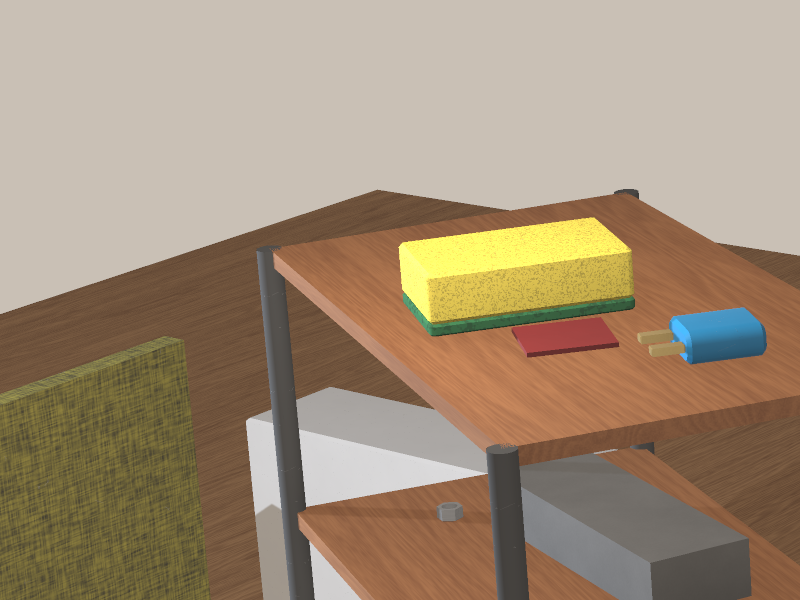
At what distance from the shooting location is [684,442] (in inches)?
233.50

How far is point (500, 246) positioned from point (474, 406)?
0.16 m

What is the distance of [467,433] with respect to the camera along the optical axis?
1432 mm

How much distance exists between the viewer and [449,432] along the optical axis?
398.8 cm

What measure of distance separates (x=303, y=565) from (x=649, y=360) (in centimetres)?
36.8

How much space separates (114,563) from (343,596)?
188.1 centimetres

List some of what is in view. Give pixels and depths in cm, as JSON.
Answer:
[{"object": "sponge", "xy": [516, 276], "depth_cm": 155.6}, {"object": "block", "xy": [630, 533], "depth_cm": 161.8}]

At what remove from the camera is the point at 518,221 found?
1.76 metres

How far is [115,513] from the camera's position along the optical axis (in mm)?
2195

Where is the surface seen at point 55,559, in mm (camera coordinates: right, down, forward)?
(-238, 179, 2160)

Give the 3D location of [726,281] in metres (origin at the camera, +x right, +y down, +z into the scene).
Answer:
(0.168, -0.010, 1.610)

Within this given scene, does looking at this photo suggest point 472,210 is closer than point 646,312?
No

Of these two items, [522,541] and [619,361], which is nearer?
[522,541]

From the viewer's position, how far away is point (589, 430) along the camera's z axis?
4.589 ft

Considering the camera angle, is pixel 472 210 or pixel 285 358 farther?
pixel 472 210

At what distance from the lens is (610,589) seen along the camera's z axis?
63.88 inches

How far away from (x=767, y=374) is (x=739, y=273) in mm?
173

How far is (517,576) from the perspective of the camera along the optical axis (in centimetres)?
139.4
